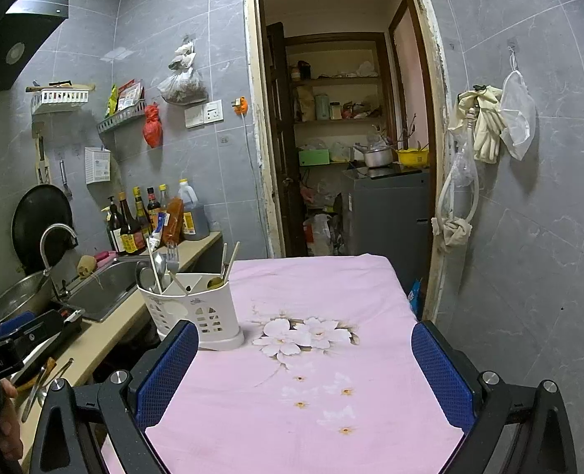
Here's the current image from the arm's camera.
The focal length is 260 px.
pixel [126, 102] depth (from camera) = 0.82 m
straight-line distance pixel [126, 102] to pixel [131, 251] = 0.65 m
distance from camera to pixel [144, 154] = 1.00 m
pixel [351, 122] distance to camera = 2.04 m
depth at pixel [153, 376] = 0.07 m
